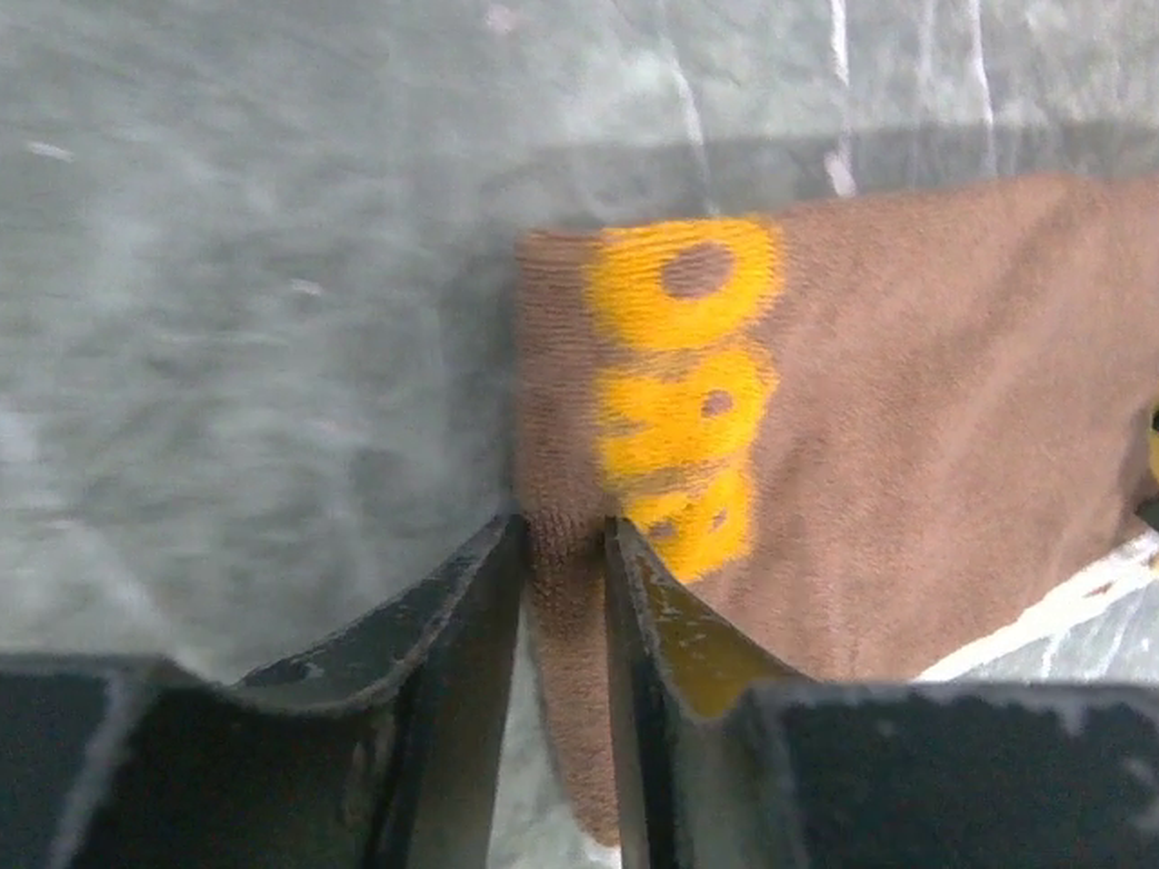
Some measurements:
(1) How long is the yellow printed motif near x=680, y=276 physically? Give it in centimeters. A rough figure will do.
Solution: 7 cm
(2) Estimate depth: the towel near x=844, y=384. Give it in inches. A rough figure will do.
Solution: 7 in
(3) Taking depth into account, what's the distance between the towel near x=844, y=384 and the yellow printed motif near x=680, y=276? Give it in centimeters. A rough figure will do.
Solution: 6 cm
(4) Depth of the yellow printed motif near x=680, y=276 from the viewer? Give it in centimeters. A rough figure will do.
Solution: 14 cm
